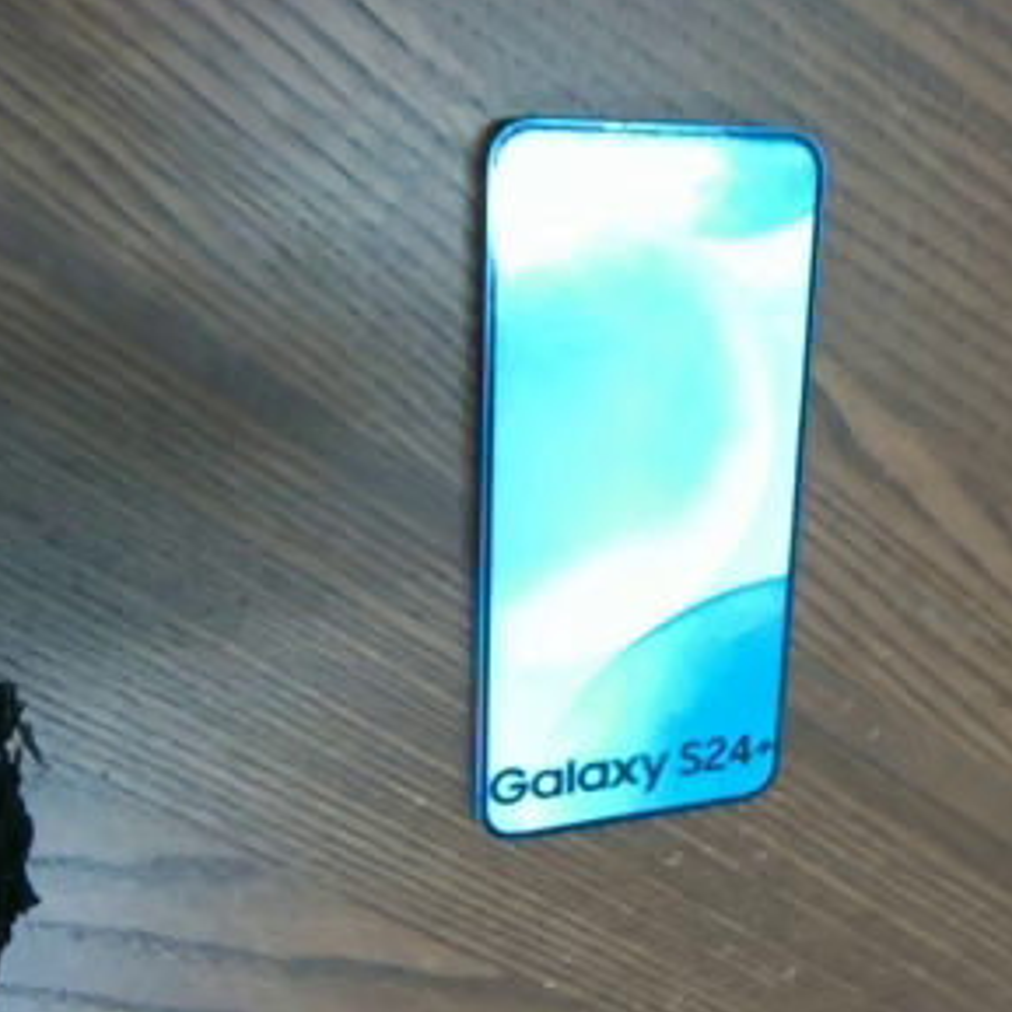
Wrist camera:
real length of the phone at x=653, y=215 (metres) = 0.156
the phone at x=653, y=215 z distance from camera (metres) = 0.237
